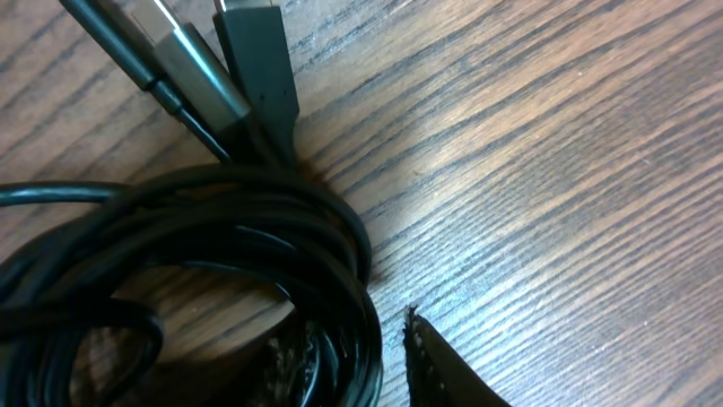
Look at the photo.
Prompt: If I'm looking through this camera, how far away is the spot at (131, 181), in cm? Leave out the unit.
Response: 9.5

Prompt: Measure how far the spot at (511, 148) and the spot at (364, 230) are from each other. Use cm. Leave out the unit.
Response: 4.9

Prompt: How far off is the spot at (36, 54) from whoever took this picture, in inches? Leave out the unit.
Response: 3.4

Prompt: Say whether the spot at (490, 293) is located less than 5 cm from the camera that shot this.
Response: no

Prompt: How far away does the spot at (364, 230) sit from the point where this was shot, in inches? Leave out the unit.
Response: 4.1

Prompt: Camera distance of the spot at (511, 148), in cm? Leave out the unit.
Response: 10.6

